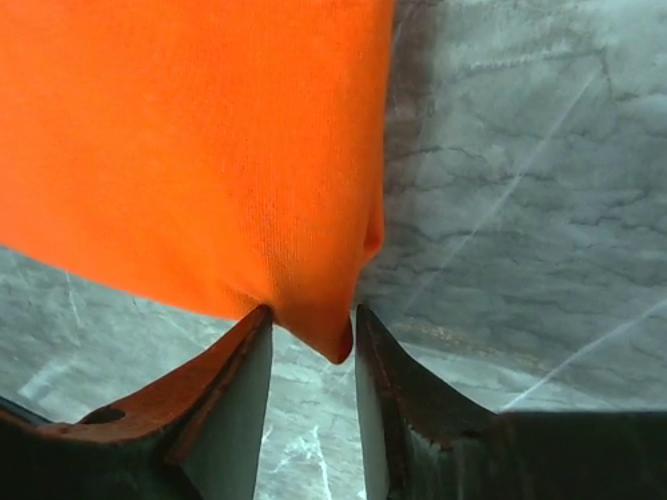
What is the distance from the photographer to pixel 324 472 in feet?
0.742

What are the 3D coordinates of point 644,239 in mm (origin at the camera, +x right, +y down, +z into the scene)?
(60, -2, 100)

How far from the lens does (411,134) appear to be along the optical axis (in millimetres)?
107

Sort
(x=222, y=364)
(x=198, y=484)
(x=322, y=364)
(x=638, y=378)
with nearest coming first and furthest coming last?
1. (x=198, y=484)
2. (x=222, y=364)
3. (x=638, y=378)
4. (x=322, y=364)

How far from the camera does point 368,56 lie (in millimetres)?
94

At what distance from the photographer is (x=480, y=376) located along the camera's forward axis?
0.144 metres

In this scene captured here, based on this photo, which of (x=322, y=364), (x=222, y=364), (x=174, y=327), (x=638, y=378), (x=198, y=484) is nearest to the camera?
(x=198, y=484)

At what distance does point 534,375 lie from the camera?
13.5 cm

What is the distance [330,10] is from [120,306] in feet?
0.518

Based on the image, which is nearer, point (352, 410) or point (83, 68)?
point (83, 68)

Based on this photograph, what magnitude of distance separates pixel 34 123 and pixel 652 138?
0.488 ft

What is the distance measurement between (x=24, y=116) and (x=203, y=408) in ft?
0.360

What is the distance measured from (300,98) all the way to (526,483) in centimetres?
8.7

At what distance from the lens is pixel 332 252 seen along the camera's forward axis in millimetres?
125

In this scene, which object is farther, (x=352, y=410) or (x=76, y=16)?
(x=352, y=410)

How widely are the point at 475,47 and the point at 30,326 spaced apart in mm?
262

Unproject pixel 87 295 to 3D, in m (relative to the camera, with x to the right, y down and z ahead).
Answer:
(-0.101, 0.019, 0.214)

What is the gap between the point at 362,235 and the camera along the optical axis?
121 mm

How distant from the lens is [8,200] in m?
0.175

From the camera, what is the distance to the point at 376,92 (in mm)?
99

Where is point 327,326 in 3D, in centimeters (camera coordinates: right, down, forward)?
(-0.2, 2.1, 14.3)

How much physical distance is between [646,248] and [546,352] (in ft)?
0.127
